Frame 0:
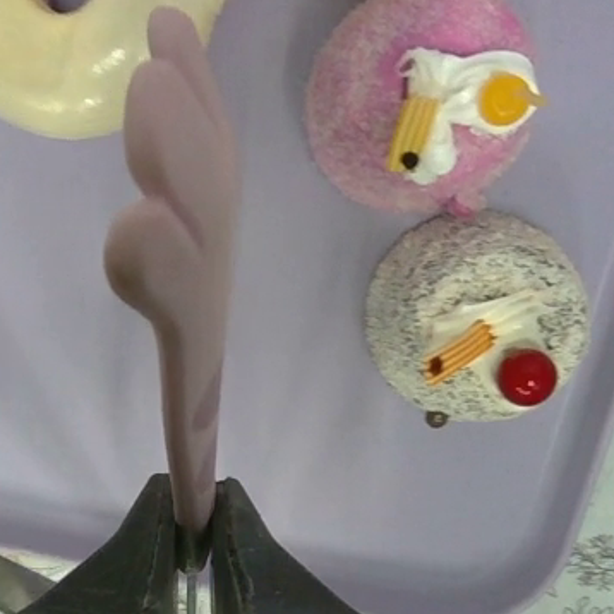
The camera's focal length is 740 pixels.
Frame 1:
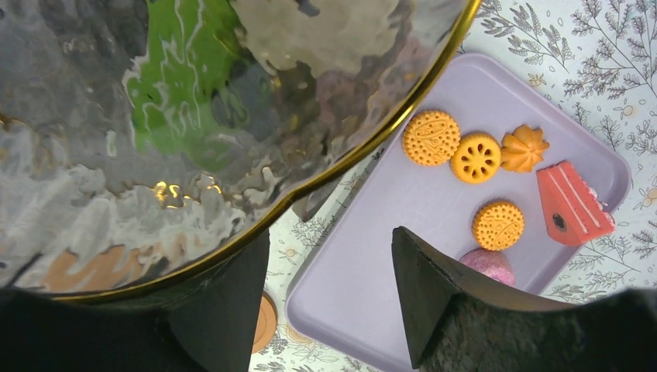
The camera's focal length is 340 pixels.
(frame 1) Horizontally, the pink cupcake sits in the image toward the right.
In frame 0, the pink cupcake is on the right.
